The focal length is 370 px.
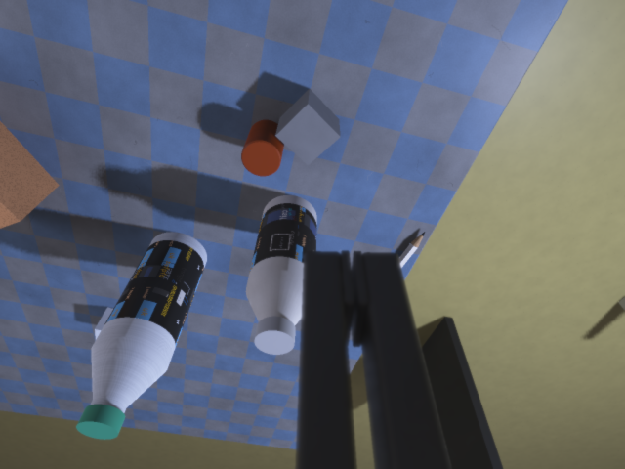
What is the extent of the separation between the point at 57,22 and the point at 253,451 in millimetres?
2747

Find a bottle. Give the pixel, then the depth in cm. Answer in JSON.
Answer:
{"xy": [280, 271], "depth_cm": 29.5}

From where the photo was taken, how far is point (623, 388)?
188.1cm

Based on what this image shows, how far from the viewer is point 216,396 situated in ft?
2.108

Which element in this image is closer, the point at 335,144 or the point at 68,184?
the point at 335,144

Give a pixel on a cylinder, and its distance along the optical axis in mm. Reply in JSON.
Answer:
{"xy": [263, 149], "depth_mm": 300}

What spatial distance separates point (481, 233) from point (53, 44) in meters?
1.275

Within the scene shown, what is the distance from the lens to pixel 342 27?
284 millimetres

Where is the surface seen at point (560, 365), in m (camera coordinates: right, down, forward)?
(1.185, 0.629, 1.771)

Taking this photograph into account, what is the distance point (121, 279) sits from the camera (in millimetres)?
466

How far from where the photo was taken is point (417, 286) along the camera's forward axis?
1.457 meters

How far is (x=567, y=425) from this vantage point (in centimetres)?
214.4

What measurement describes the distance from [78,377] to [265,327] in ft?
1.717

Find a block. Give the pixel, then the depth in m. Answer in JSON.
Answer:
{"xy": [309, 127], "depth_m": 0.296}

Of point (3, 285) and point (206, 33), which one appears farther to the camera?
point (3, 285)

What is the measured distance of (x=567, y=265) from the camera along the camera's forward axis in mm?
1366

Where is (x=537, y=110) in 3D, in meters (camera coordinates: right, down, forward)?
(0.617, -0.339, 1.014)

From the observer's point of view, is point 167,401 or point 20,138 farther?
point 167,401

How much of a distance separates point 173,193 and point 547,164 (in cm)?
113.5

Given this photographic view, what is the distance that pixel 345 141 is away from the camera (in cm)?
34.2
